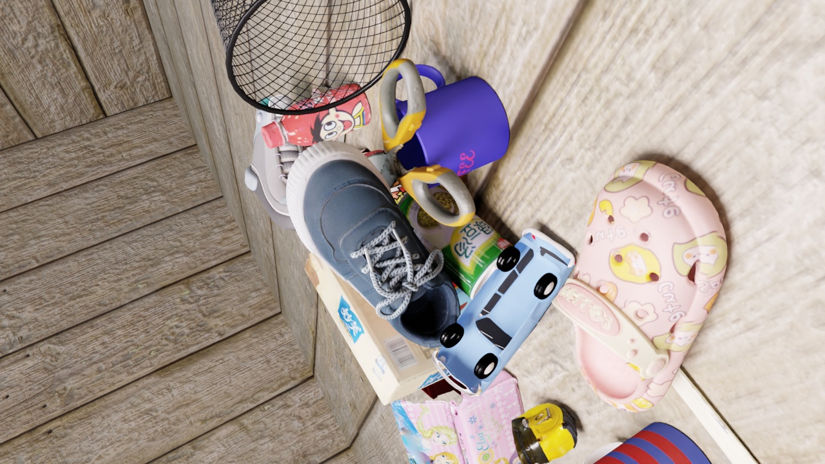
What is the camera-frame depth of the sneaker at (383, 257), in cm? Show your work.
Edge pixels: (299, 154), (439, 338)
Physical size across the line of sight ≈ 20.2 cm
Size in the image = √((439 - 299)² + (338 - 154)²) = 231 px
Focal length ≈ 590 px
Depth = focal length × physical size / size in the image = 590 × 20.2 / 231 = 51.6 cm
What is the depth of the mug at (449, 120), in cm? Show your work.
Edge pixels: (415, 131), (506, 151)
Physical size across the line of sight ≈ 8.3 cm
Size in the image = √((506 - 415)² + (151 - 131)²) = 93 px
Depth = focal length × physical size / size in the image = 590 × 8.3 / 93 = 52.7 cm
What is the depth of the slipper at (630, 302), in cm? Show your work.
Edge pixels: (692, 181), (591, 387)
Physical size across the line of sight ≈ 15.5 cm
Size in the image = √((692 - 591)² + (387 - 181)²) = 229 px
Depth = focal length × physical size / size in the image = 590 × 15.5 / 229 = 39.9 cm
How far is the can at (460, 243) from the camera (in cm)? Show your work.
Edge pixels: (396, 193), (492, 273)
Physical size across the line of sight ≈ 12.4 cm
Size in the image = √((492 - 396)² + (273 - 193)²) = 125 px
Depth = focal length × physical size / size in the image = 590 × 12.4 / 125 = 58.5 cm
